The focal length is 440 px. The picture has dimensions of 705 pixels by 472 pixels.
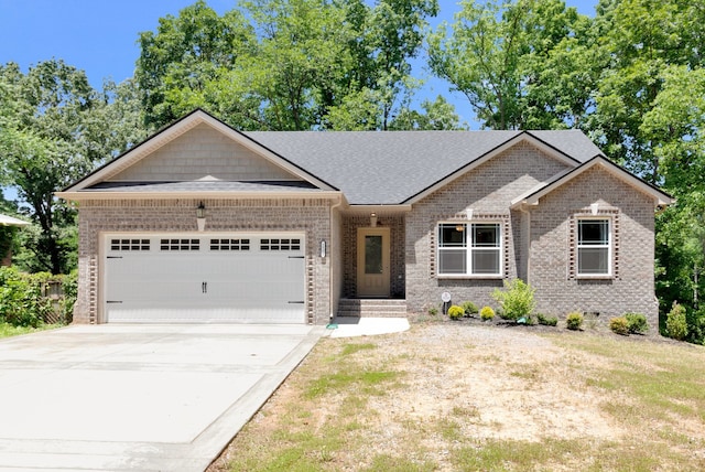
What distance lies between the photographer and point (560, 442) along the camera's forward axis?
4.49 meters

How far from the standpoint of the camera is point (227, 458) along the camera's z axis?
411 centimetres

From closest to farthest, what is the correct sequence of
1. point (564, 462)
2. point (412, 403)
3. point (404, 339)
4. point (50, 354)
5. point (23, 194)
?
point (564, 462) → point (412, 403) → point (50, 354) → point (404, 339) → point (23, 194)

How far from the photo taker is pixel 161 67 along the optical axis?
3312cm

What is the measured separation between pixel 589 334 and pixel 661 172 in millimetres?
12424

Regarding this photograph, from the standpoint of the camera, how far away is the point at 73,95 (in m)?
36.6

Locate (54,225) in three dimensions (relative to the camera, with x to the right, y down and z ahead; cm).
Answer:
(-2274, -80, 3391)

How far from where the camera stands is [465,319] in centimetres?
1352

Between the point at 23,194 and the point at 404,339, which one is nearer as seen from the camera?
the point at 404,339

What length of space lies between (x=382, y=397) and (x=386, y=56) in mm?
31054

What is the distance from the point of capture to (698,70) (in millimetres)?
18656

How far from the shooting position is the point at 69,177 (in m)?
32.6

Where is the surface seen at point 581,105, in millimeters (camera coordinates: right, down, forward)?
(13746, -7850, 26719)

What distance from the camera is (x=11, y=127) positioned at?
25.3 meters

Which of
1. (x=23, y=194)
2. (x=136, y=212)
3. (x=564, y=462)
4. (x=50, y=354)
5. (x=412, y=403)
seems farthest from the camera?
(x=23, y=194)

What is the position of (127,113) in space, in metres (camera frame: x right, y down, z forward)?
(-18.00, -9.81, 35.50)

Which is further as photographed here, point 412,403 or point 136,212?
point 136,212

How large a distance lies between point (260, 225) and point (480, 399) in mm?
8278

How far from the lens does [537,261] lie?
1330 centimetres

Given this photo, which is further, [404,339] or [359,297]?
[359,297]

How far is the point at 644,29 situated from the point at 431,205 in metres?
17.5

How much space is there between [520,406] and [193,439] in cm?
390

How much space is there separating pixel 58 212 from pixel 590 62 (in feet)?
124
